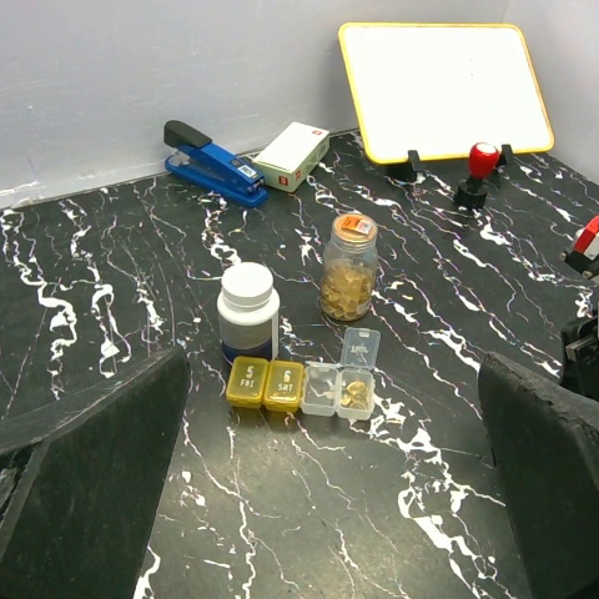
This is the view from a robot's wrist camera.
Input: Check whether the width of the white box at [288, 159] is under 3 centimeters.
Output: nope
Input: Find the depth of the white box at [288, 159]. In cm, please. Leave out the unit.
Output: 60.8
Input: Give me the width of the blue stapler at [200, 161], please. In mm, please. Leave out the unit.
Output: 53
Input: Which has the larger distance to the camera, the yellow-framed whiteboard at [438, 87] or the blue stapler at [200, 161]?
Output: yellow-framed whiteboard
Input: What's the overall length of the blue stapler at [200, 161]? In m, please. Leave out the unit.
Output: 0.148
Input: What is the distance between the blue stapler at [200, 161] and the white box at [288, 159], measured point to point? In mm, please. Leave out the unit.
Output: 107
